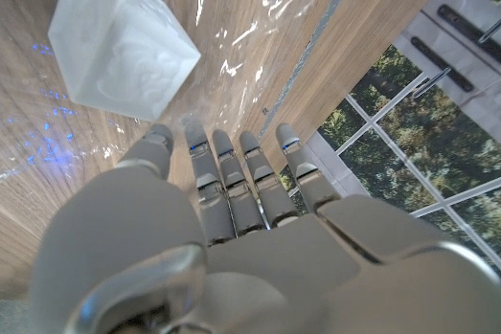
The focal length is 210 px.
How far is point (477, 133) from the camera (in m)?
0.35
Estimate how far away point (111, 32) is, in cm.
9.3
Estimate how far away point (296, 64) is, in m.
0.29
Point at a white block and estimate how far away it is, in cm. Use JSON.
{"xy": [126, 53], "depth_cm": 10.3}
